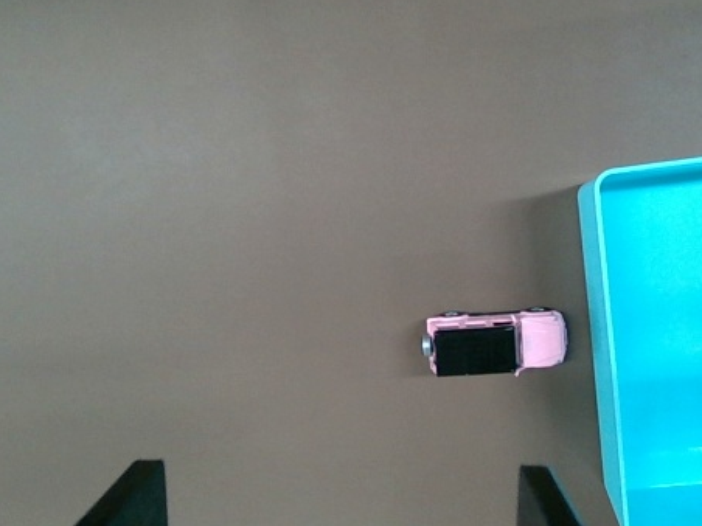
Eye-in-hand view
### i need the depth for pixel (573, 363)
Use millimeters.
561 mm

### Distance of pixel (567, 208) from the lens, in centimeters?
54 cm

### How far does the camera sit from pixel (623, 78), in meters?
0.52 m

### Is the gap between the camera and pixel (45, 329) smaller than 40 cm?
no

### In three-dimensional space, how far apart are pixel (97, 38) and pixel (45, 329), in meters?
0.30 m

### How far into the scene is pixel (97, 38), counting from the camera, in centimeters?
59 cm

